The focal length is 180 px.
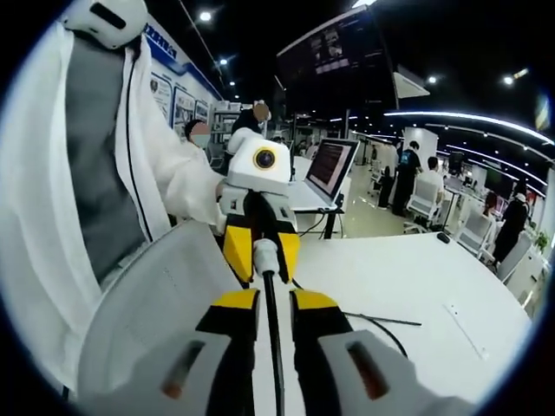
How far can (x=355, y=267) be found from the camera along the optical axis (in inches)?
21.02

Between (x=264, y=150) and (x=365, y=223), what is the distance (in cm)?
285.3

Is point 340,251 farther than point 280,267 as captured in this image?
Yes

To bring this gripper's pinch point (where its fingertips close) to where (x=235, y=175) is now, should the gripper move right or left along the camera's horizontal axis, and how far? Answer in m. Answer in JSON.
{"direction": "left", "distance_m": 0.054}

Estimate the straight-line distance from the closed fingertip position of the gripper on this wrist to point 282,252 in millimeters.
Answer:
32

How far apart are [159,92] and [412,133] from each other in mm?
6632

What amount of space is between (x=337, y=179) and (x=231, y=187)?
480 mm

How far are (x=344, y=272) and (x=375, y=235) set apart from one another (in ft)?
6.99

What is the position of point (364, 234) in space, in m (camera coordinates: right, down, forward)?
(1.197, 0.360, 2.311)

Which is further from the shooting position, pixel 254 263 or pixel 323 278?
pixel 323 278

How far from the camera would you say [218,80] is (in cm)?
325.7

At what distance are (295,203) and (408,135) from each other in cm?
630.1

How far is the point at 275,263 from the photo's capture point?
0.13 metres

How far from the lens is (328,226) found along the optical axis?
2.705 ft

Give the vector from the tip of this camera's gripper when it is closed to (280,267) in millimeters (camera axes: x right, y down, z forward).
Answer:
(-2, -16, 10)

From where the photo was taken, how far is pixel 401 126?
461.4 cm

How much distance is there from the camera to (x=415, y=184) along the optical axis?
2192mm

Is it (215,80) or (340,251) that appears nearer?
(340,251)

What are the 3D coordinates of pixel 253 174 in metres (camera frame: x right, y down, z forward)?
(-0.029, -0.040, 0.210)

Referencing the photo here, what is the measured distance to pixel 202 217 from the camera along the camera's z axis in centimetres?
28.9

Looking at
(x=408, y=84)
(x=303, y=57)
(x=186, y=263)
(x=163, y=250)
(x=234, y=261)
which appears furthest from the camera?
(x=408, y=84)

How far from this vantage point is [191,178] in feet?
0.92

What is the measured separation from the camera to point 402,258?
57.6 centimetres

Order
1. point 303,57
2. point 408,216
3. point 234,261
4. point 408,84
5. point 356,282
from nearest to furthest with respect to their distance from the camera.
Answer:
1. point 234,261
2. point 356,282
3. point 303,57
4. point 408,84
5. point 408,216

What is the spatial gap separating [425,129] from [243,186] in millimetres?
6511

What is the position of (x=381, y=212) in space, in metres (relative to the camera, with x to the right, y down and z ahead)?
(1.997, 0.084, 3.145)

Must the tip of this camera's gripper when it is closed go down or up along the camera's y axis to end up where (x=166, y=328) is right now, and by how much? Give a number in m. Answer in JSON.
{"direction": "down", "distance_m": 0.094}
